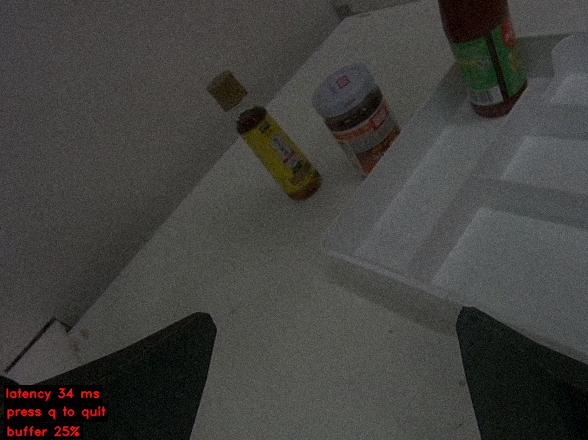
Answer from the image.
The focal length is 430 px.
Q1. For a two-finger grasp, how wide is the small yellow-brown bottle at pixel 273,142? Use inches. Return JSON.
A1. {"value_in": 1.4}

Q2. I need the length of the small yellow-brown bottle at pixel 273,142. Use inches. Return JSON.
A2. {"value_in": 6.0}

